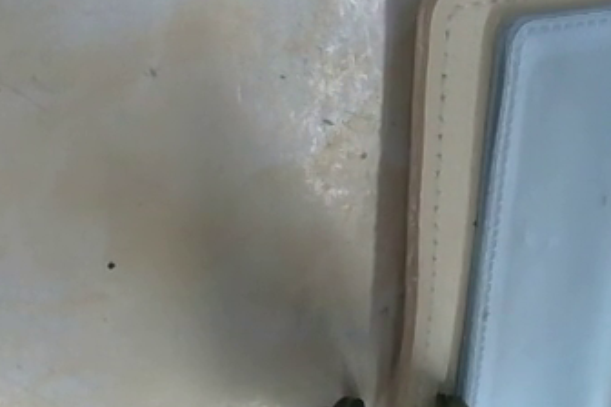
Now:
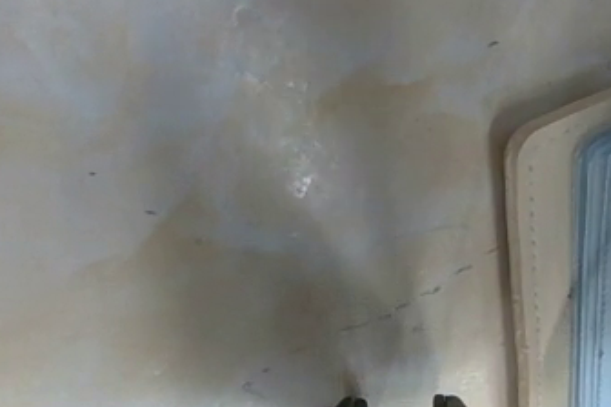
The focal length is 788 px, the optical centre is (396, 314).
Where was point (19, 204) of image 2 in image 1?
[214, 101]
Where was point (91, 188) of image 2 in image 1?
[280, 92]
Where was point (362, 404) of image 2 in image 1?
on the gripper
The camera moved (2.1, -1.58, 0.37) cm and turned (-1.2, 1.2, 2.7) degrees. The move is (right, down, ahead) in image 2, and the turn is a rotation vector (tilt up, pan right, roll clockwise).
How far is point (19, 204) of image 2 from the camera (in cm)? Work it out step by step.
Same point in image 1: (214, 101)
Lens distortion: small
Corrected for the turn = (214, 101) rotated by (1.2, -1.2, -2.7) degrees = (185, 91)
Parallax in x = 185 - 19 = 166 px
Pixels from centre = 185 - 396 = -211 px
Depth = (focal length * move right - pixels from centre * move ahead) / parallax = (788 * 2.1 - (-211) * 0.37) / 166 = (1654.8 - (-78.07)) / 166 = 1732.87 / 166 = 10.4 cm
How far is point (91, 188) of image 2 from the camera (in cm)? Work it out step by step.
Same point in image 1: (280, 92)
Lens distortion: small
Corrected for the turn = (280, 92) rotated by (1.2, -1.2, -2.7) degrees = (251, 79)
Parallax in x = 251 - 91 = 160 px
Pixels from centre = 251 - 396 = -145 px
Depth = (focal length * move right - pixels from centre * move ahead) / parallax = (788 * 2.1 - (-145) * 0.37) / 160 = (1654.8 - (-53.65)) / 160 = 1708.45 / 160 = 10.7 cm
